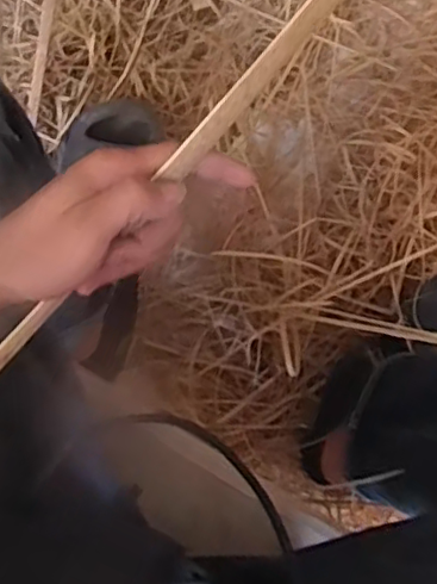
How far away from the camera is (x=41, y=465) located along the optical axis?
0.488 meters

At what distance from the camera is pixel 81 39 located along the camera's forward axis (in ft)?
2.469

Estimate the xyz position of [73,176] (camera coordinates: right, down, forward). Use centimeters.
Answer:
(-8.0, -6.5, 37.5)

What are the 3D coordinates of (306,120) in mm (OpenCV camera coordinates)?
(117, -229, 882)

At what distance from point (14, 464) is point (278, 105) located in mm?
571

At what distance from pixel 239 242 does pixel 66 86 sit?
0.282 meters

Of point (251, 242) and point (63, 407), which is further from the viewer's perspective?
point (251, 242)

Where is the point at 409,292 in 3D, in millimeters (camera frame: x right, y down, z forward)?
(226, -5, 824)

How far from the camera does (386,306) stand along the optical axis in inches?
32.84

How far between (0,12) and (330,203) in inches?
17.61

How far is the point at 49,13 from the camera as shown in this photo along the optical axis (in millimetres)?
708

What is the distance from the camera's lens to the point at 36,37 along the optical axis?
0.727 m

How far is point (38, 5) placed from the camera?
710 millimetres

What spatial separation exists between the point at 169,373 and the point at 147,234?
0.481m

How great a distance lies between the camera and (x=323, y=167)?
2.861 ft

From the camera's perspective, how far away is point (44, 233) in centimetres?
36.3

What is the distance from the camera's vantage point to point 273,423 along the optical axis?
2.792 feet

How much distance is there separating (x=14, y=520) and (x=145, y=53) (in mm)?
547

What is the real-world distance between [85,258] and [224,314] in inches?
20.53
